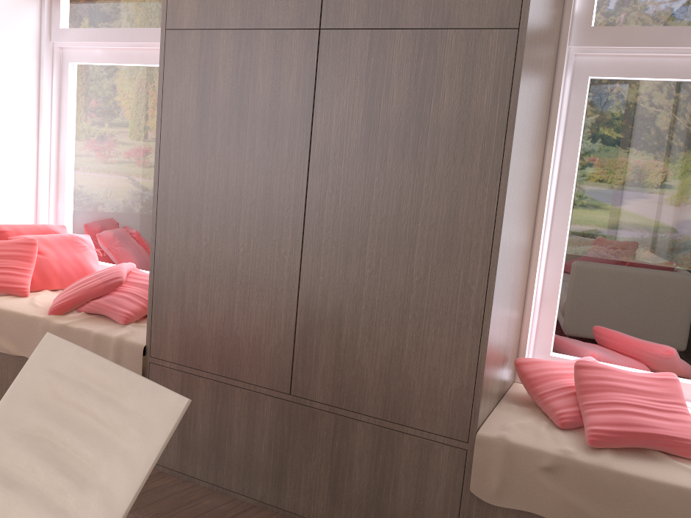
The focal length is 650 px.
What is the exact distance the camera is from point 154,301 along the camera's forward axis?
2675 mm

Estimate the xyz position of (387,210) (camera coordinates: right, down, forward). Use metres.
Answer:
(0.14, -0.16, 2.19)

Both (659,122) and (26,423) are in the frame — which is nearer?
(26,423)

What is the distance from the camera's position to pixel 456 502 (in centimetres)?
218

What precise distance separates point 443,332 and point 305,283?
532 millimetres

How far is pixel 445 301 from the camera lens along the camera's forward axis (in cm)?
213

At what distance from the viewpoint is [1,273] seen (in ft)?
10.8

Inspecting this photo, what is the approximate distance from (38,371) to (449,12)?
1652 millimetres

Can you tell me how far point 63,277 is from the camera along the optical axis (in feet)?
11.4

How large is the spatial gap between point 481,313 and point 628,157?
0.97 metres

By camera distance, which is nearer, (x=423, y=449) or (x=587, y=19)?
(x=423, y=449)

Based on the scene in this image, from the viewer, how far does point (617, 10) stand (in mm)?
2414

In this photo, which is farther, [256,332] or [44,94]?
[44,94]

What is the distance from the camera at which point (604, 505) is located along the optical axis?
6.42ft

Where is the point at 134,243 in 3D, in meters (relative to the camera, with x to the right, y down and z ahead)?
(-1.18, -0.09, 3.64)

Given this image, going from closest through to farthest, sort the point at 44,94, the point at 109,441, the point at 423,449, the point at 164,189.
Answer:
the point at 109,441, the point at 423,449, the point at 164,189, the point at 44,94

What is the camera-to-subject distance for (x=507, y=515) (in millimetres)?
2110

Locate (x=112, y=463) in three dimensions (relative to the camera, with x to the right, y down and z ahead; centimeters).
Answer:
(-57, 50, 161)

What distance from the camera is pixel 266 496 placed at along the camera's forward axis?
8.28 feet

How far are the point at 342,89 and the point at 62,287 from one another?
2088 mm

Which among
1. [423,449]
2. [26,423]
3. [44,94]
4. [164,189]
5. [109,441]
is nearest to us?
[109,441]

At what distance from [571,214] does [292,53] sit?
49.9 inches

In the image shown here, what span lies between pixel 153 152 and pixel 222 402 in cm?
159
